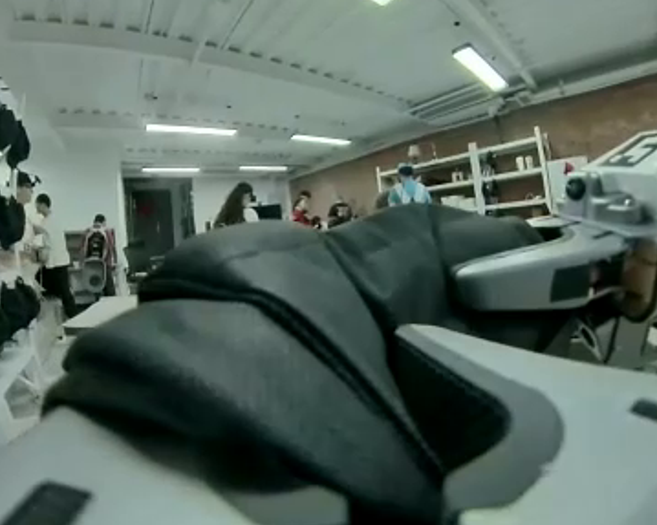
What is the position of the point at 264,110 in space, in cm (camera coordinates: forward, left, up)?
(381.6, 106.0, 227.2)

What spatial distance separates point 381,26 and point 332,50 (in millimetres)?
619

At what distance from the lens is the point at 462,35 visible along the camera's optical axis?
2004mm

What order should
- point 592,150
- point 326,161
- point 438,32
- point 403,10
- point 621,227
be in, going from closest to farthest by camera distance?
point 621,227
point 403,10
point 438,32
point 592,150
point 326,161

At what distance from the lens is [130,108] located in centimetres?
313.8

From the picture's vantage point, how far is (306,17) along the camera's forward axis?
1795 millimetres

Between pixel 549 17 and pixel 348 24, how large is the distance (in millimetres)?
2105

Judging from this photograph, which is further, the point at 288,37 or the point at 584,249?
the point at 288,37

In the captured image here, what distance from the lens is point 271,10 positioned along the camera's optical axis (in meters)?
1.670

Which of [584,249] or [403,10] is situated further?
[403,10]

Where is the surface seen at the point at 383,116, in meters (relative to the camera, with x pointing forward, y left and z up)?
(4.108, -0.882, 2.441)

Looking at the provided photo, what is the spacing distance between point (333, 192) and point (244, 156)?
1.897m

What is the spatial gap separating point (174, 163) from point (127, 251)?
186.5 centimetres

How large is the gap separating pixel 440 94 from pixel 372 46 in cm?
183.9

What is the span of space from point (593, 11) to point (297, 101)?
154.49 inches

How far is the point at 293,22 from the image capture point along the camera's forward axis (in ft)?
6.105

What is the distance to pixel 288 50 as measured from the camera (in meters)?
2.294

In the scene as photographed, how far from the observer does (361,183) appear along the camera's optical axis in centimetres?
494.1

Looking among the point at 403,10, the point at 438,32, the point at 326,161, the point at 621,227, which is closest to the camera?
the point at 621,227

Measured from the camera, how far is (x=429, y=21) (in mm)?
1813

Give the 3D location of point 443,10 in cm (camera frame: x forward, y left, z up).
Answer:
(164.4, -97.6, 222.2)

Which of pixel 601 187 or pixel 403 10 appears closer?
pixel 601 187

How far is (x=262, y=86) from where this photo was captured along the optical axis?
3.048 m
